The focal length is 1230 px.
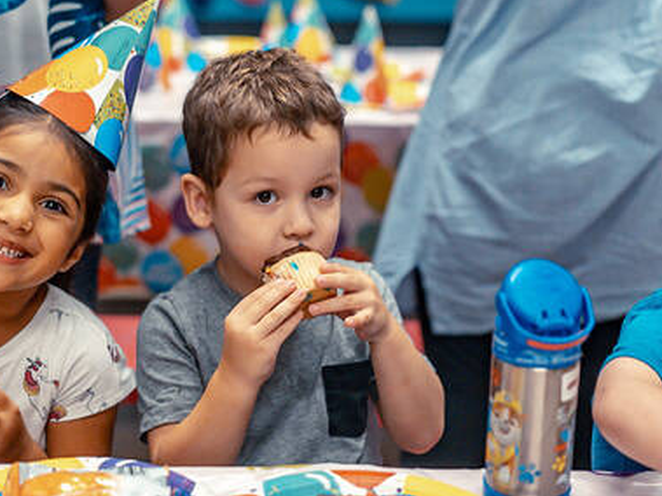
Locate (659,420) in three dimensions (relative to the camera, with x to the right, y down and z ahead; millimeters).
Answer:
(324, 169, 1213)

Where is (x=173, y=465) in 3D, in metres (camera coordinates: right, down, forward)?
(-0.18, 0.25, 1.43)

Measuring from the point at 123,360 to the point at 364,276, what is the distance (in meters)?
0.44

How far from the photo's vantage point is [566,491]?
4.02 feet

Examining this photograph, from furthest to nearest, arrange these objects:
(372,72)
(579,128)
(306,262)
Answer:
1. (372,72)
2. (579,128)
3. (306,262)

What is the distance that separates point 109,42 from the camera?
137 centimetres

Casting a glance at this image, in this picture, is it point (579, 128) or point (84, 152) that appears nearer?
point (84, 152)

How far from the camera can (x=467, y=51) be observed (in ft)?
6.75

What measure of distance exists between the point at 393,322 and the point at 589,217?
74 cm

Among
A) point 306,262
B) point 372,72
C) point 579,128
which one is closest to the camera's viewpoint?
point 306,262

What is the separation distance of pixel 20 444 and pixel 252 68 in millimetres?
524

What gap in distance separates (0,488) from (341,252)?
157 cm

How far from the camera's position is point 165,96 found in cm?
312

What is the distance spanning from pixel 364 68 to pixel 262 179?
1.70 meters

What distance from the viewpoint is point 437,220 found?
2.11m

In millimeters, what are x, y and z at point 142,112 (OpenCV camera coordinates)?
(-460, -330, 2989)

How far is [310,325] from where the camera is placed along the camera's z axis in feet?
5.16

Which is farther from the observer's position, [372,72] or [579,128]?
[372,72]

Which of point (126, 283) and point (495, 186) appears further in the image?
point (126, 283)

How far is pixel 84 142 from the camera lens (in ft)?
4.77

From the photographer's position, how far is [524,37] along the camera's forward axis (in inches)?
79.1

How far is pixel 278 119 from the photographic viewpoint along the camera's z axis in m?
1.46

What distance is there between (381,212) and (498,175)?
3.47 feet
